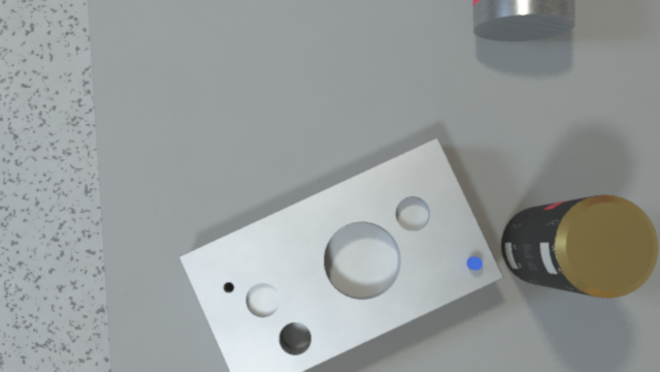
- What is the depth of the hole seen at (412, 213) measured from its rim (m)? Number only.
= 0.011
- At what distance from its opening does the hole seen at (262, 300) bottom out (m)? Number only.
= 0.007
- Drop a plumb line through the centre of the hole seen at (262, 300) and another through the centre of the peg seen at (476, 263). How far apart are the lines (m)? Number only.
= 0.135
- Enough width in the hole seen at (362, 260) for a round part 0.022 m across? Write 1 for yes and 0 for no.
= 1
